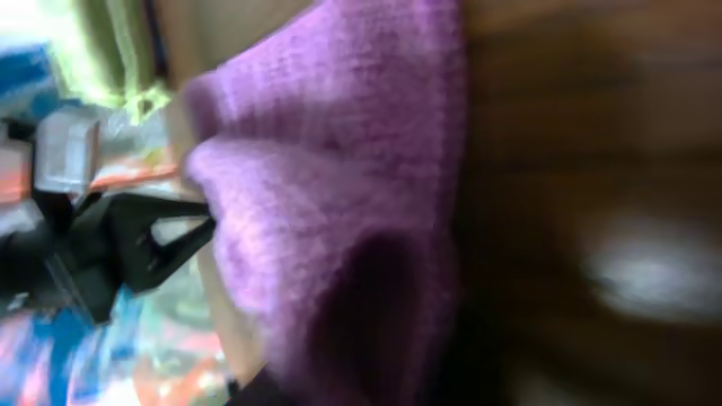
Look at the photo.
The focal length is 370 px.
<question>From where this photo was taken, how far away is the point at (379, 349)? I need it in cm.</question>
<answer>7.1</answer>
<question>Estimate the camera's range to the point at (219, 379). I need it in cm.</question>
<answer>138.6</answer>
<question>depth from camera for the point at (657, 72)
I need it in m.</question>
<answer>0.037</answer>
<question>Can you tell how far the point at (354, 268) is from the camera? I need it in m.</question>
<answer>0.073</answer>
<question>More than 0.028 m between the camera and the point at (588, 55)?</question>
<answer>Yep</answer>
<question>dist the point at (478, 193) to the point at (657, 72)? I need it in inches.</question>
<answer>1.1</answer>
